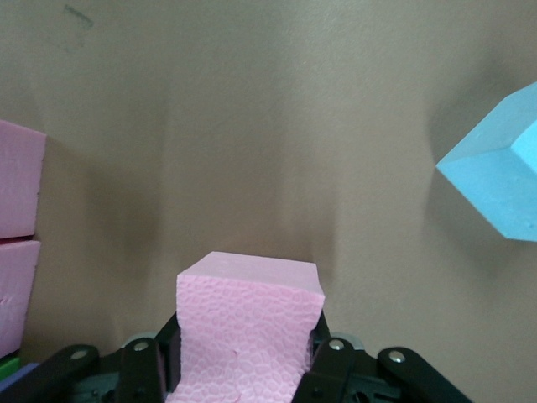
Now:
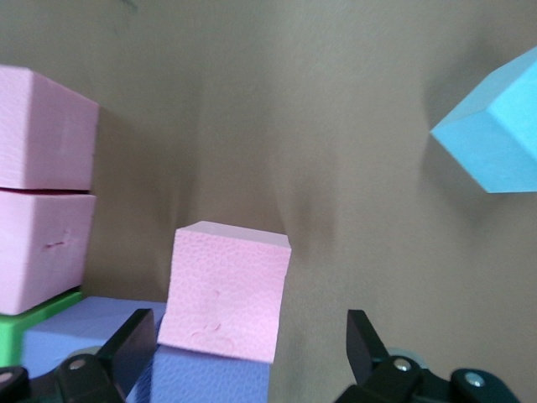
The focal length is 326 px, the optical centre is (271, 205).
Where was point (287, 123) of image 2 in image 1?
[267, 156]
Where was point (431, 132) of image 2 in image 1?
[437, 166]
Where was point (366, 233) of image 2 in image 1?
[361, 287]
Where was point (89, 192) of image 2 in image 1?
[33, 238]
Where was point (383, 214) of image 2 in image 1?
[380, 263]
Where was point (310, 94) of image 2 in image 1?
[293, 122]
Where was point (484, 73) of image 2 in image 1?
[497, 97]
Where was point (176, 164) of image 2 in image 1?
[136, 204]
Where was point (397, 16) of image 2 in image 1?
[394, 32]
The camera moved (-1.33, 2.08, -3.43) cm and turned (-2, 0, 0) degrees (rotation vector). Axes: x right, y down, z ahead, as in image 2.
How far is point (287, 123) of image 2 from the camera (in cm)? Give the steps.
Match in image 1: (267, 156)
Lens distortion: small
Corrected for the turn = (267, 156) rotated by (2, 0, 0) degrees = (267, 144)
Disparity in y = 144 - 123 = 21 px
Pixels from centre = 144 - 205 = -61 px
Depth = (focal length * move down - pixels from centre * move ahead) / disparity = (326 * 2.08 - (-61) * (-3.43)) / 21 = (678.08 - 209.23) / 21 = 468.85 / 21 = 22.3 cm
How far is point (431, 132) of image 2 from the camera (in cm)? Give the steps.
Match in image 1: (437, 166)
Lens distortion: small
Corrected for the turn = (437, 166) rotated by (2, 0, 0) degrees = (438, 154)
Disparity in y = 154 - 132 = 22 px
Pixels from centre = 154 - 205 = -51 px
Depth = (focal length * move down - pixels from centre * move ahead) / disparity = (326 * 2.08 - (-51) * (-3.43)) / 22 = (678.08 - 174.93) / 22 = 503.15 / 22 = 22.9 cm
